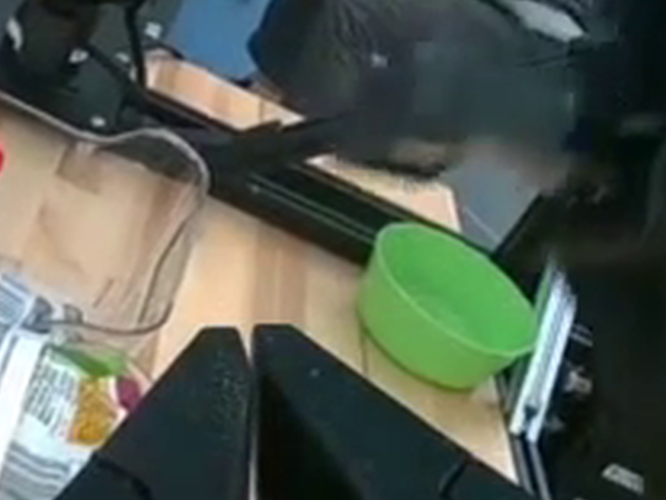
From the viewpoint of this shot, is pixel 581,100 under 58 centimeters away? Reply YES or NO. YES
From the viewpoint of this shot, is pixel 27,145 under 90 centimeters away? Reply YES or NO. YES
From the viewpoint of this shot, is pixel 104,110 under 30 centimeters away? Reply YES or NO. NO
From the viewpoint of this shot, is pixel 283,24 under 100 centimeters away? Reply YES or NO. NO
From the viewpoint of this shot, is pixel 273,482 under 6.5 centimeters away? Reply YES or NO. NO
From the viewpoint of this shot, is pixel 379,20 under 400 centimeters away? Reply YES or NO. YES
